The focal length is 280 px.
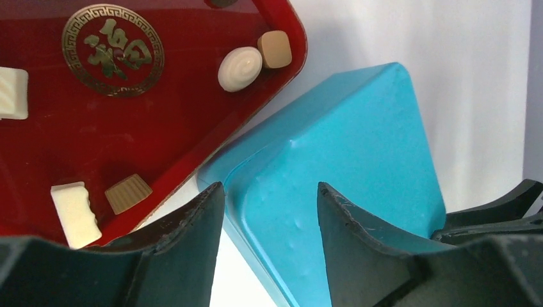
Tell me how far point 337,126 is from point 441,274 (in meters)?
0.15

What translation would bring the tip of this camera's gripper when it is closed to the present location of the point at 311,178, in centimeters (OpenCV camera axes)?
(2.7, -0.3, 2.9)

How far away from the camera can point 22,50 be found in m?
0.14

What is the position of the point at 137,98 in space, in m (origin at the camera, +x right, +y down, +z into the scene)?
(-0.087, -0.036, 0.177)

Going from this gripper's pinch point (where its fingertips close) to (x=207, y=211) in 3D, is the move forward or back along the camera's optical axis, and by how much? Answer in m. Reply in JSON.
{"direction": "back", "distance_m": 0.044}

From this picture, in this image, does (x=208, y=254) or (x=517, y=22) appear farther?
(x=517, y=22)

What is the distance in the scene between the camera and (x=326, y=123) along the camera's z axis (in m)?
0.18

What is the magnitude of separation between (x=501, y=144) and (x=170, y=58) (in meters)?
0.55

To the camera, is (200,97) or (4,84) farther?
(200,97)

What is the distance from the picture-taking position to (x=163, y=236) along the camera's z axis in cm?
7.7

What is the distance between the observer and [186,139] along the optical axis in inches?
7.71

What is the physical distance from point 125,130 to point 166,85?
4.0 cm

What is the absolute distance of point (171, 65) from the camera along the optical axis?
0.18 m

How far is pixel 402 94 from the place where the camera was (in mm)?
217

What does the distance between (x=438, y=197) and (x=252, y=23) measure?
231 millimetres

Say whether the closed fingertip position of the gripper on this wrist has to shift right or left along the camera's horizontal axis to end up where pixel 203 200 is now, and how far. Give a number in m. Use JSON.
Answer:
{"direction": "left", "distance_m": 0.027}

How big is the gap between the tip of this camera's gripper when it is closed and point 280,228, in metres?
0.04

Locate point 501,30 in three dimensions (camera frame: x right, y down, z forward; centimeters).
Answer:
(35.7, -19.4, 42.6)

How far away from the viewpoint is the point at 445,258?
4.3cm

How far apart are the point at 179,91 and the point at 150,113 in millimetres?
25

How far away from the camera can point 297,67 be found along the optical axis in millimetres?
219

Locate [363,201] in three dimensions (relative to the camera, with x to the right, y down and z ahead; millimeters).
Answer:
(68, 35, 205)

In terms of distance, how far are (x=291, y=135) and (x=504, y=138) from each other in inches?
19.70

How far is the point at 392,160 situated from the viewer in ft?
0.72

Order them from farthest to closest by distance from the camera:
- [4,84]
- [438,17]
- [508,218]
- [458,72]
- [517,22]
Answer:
[517,22] → [458,72] → [438,17] → [508,218] → [4,84]

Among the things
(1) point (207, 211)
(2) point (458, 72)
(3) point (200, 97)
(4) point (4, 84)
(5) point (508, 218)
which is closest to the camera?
(1) point (207, 211)

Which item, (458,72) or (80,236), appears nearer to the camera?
(80,236)
